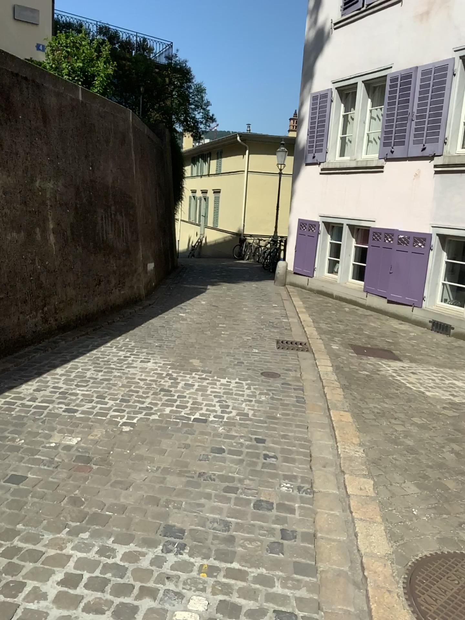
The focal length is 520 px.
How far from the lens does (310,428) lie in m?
3.51

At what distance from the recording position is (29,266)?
15.8 feet

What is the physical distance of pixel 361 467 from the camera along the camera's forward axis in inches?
116

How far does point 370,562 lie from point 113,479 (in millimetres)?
1293

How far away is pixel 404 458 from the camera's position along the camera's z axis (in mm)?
3178

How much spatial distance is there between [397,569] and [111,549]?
3.84 feet

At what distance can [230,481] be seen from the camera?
2.72 metres

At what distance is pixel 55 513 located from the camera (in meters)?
2.31

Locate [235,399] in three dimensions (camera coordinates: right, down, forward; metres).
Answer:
(0.01, 0.70, 3.98)

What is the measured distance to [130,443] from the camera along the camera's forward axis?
3.06m

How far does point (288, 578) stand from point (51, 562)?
3.04ft

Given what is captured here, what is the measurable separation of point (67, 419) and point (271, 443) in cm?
131

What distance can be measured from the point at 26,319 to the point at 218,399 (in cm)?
203

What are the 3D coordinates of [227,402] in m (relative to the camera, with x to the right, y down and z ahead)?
(-0.04, 0.71, 3.91)

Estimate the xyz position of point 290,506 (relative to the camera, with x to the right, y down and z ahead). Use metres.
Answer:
(0.28, 0.97, 2.54)

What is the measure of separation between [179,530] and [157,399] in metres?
1.62

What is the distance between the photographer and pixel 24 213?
4.77 metres

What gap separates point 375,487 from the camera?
9.14ft
